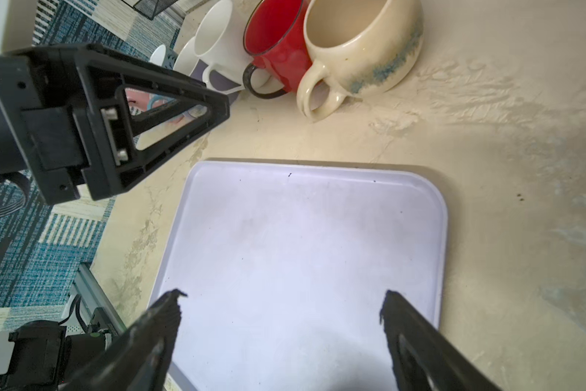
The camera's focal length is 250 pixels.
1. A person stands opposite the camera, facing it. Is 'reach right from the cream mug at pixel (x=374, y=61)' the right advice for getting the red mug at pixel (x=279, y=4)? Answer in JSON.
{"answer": "yes"}
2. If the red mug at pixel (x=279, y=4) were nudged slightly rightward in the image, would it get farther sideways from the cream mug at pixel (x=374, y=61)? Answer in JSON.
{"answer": "no"}
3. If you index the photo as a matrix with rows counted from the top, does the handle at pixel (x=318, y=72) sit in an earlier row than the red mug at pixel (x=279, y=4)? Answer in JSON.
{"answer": "no"}
